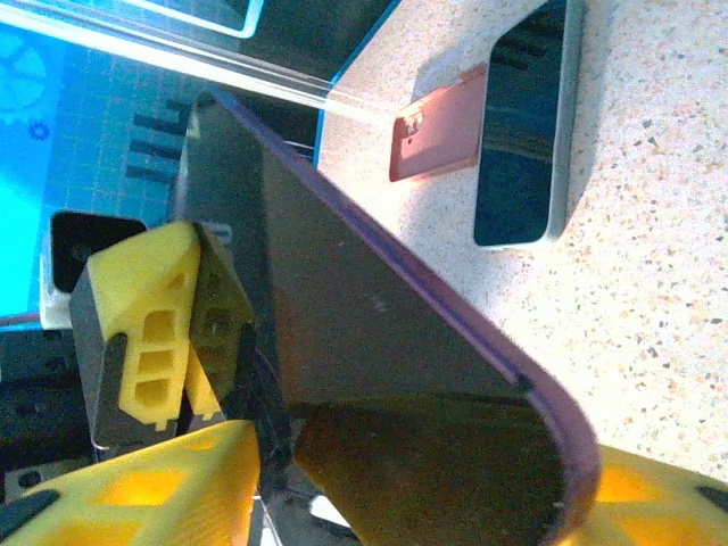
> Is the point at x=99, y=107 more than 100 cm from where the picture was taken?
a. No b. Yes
a
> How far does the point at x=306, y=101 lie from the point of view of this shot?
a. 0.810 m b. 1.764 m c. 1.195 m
a
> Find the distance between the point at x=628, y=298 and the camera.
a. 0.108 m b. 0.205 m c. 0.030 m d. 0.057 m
b
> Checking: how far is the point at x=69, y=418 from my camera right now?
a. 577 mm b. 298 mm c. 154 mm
c
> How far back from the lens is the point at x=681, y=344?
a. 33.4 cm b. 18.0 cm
b
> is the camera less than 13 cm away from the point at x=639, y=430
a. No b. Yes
a
